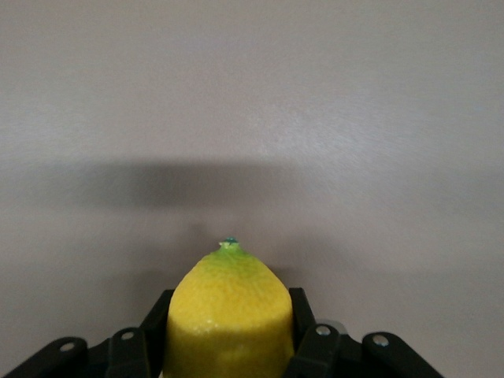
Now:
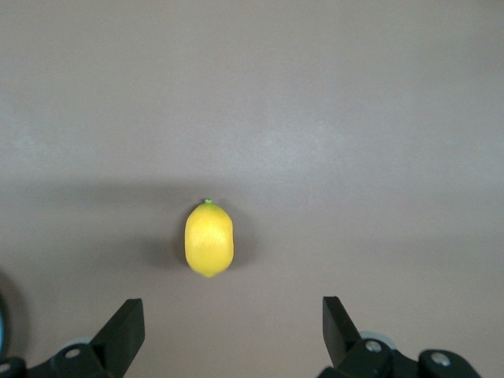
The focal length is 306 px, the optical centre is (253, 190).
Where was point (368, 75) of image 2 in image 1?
out of view
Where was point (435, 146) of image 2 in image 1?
out of view
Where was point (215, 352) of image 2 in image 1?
out of view
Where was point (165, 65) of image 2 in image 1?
out of view
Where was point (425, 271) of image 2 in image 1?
out of view
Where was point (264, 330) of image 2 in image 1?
out of view
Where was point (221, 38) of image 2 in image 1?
out of view
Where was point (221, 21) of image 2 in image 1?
out of view
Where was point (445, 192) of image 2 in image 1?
out of view
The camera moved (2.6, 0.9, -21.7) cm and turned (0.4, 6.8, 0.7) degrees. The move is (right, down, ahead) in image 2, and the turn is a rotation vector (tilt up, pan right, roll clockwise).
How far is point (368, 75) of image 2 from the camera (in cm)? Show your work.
Match in image 1: out of view, so can't triangulate
Depth ≈ 40.3 cm
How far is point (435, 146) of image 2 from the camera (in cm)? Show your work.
Match in image 1: out of view, so can't triangulate
Depth ≈ 41.8 cm
